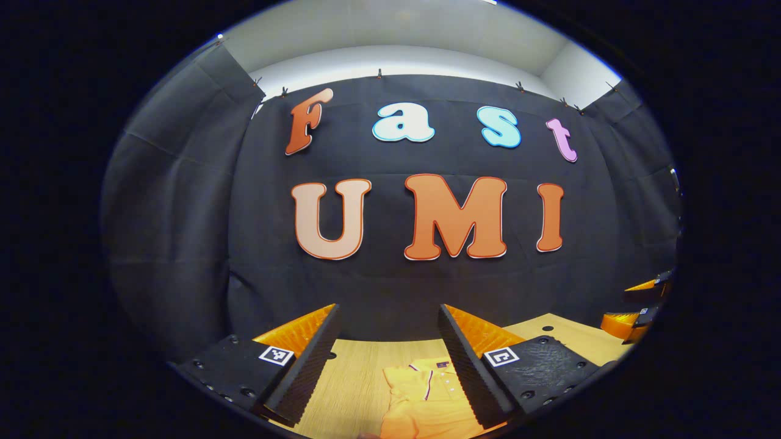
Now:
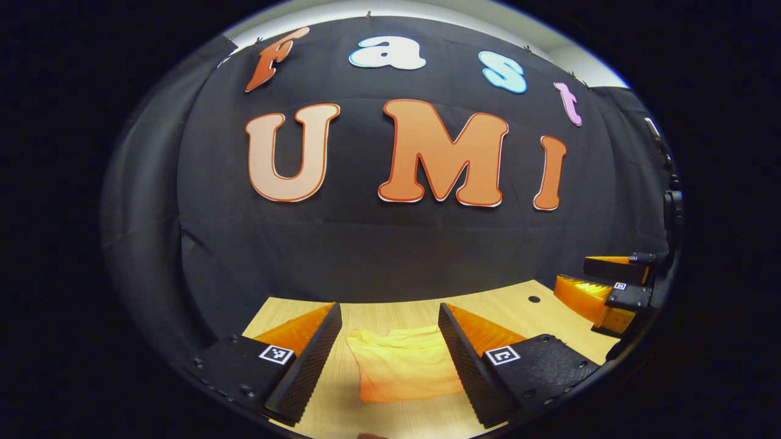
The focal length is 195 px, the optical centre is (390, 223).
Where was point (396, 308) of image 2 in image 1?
[420, 346]
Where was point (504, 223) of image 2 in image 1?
[511, 268]
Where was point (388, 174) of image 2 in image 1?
[412, 239]
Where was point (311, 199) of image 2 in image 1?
[350, 258]
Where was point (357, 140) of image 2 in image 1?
[386, 212]
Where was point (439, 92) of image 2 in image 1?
[447, 163]
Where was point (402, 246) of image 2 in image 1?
[424, 293]
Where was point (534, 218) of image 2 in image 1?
[539, 260]
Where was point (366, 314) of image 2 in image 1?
[393, 350]
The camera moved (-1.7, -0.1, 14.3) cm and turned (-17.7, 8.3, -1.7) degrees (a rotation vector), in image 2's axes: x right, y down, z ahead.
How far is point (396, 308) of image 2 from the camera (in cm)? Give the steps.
In image 1: (420, 346)
Lens distortion: too large to triangulate
Estimated depth ≈ 57.7 cm
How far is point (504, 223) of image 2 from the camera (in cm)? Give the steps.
In image 1: (511, 268)
Lens distortion: too large to triangulate
Estimated depth ≈ 55.4 cm
